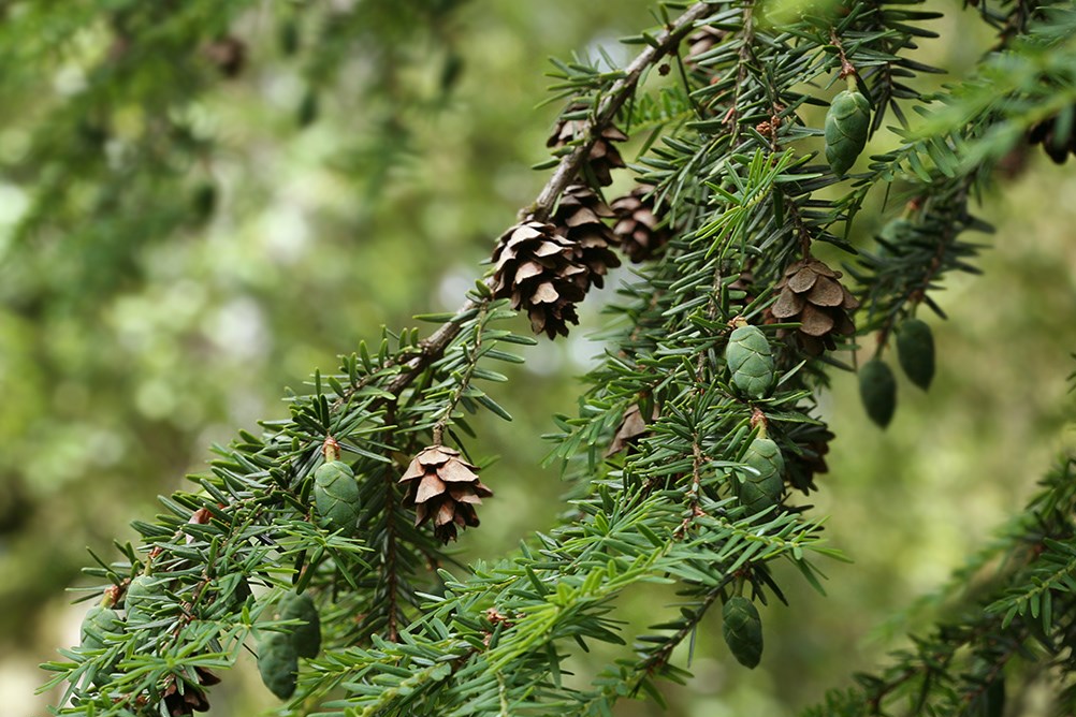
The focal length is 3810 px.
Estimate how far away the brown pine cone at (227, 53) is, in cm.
191.2
